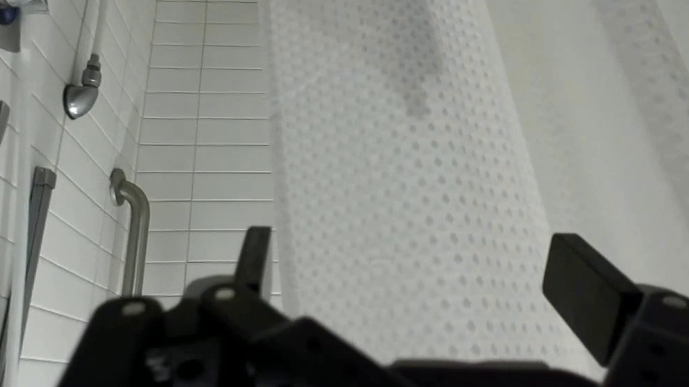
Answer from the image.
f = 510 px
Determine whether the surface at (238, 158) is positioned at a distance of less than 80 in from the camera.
Yes
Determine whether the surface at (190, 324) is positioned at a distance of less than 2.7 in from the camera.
No
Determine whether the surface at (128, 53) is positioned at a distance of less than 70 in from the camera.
Yes
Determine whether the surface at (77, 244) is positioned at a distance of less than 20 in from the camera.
No
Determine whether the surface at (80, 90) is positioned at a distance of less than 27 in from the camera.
No
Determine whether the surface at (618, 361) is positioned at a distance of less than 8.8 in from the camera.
Yes
